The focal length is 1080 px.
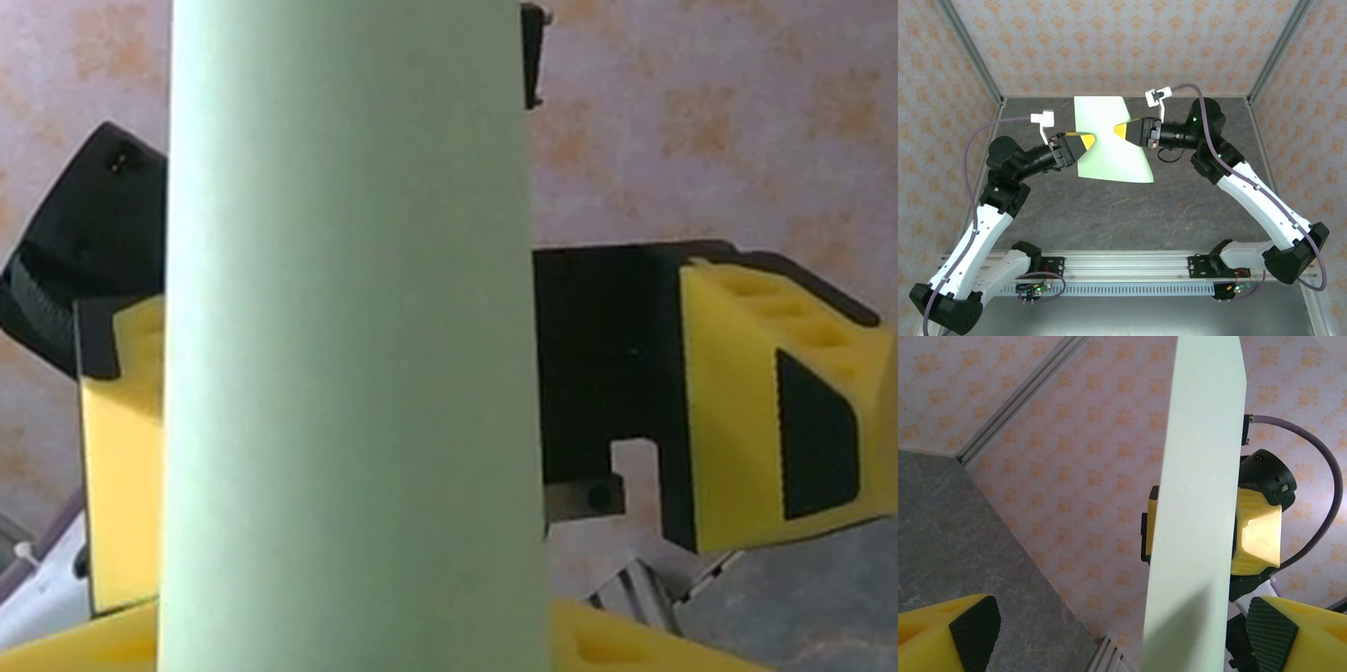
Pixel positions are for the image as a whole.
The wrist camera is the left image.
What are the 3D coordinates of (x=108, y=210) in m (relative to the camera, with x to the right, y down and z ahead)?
(-0.090, -0.033, 0.277)

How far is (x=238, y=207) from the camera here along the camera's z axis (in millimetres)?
67

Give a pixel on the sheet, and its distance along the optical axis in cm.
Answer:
(343,271), 6.6 cm

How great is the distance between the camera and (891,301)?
0.763 metres

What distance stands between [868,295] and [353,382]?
755 millimetres

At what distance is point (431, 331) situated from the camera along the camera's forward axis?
0.219ft

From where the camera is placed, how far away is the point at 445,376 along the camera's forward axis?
6.7 cm

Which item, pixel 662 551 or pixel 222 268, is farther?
pixel 662 551

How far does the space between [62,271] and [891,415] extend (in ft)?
0.661

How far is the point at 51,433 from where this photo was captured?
2.461ft

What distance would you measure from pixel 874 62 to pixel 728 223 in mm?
136

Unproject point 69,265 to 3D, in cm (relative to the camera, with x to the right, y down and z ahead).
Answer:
(-10.0, -1.8, 27.8)

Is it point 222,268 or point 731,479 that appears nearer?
point 222,268

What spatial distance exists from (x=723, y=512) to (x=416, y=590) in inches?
6.31

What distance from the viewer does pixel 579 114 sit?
0.686 m

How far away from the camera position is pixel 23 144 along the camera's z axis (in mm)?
664

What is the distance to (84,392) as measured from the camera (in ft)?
0.526

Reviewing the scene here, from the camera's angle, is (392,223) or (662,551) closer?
(392,223)
